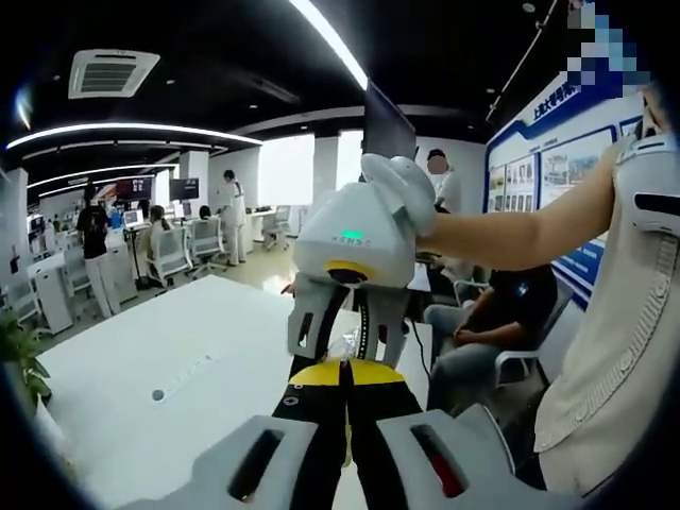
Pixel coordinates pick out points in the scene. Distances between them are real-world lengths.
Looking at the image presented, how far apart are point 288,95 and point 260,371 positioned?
4.03 m

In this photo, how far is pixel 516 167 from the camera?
2159 millimetres

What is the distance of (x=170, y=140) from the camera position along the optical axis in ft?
12.64

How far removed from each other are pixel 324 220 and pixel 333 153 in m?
5.43

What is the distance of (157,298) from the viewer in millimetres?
816

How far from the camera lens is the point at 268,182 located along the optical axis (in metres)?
5.54

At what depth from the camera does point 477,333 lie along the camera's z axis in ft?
3.09

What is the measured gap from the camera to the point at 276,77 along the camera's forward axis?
2.39 m

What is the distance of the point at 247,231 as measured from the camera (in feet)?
13.82

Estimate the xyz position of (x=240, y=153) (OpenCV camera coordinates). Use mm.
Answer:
(-2960, -2892, 5468)

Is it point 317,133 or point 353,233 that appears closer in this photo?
point 353,233

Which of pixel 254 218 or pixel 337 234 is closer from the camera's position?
pixel 337 234

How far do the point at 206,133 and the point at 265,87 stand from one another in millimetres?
1864

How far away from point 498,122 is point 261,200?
5.76 metres

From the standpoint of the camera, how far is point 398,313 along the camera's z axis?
0.545 ft

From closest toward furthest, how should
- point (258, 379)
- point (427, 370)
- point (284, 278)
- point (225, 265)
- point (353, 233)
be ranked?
point (353, 233) → point (258, 379) → point (427, 370) → point (284, 278) → point (225, 265)

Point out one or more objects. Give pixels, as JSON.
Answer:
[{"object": "crinkled bag", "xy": [342, 346]}]

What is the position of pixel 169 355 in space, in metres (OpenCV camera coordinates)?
(-0.555, 0.319, 0.498)
